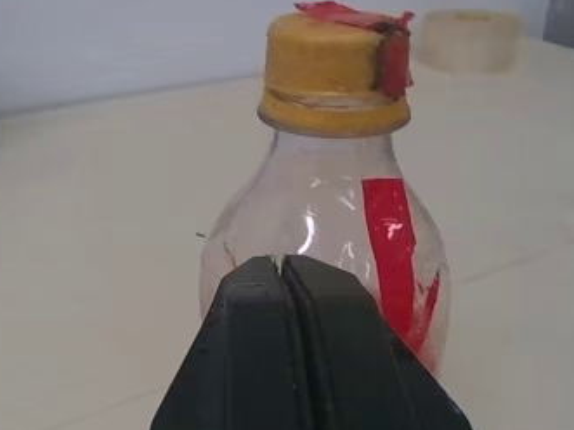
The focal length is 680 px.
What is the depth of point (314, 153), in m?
0.128
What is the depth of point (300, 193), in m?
0.129
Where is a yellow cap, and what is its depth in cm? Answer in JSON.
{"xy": [321, 91], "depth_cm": 12.3}
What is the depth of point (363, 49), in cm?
11.9
